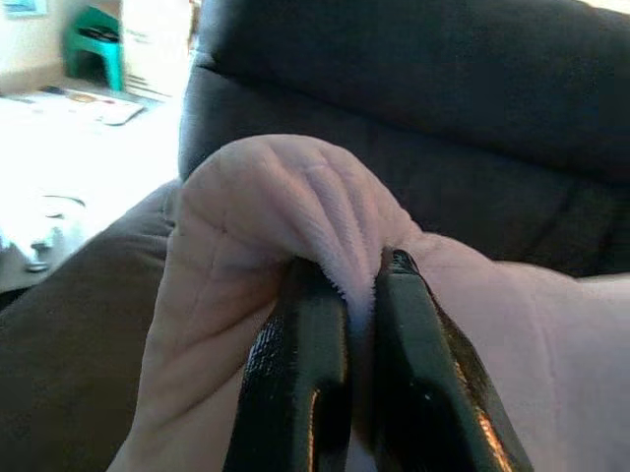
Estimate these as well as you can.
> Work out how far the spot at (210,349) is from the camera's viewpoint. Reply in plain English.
About 0.103 metres from the camera.
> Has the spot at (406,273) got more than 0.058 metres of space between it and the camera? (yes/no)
Yes
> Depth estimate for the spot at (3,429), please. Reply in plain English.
It's roughly 0.277 metres from the lens.
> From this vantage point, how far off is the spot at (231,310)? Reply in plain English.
About 0.100 metres.
